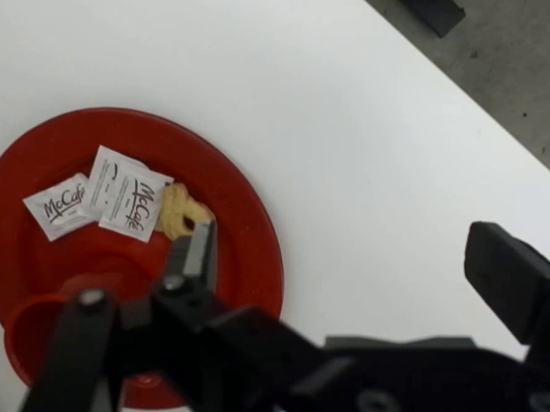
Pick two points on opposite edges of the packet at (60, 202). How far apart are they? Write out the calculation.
Physical span: about 4.0 cm
Opposite edges: (53, 186), (74, 229)
Apparent span = sqrt((74 - 53)^2 + (229 - 186)^2) = 48 px
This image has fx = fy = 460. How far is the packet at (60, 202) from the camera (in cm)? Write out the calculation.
Distance = focal length * physical span / apparent span = 460 * 4.0 / 48 = 38.3 cm
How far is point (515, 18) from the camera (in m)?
1.074
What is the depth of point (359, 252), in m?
0.351
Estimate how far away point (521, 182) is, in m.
0.317
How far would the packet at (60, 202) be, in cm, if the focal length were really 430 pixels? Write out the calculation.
Distance = focal length * physical span / apparent span = 430 * 4.0 / 48 = 35.8 cm
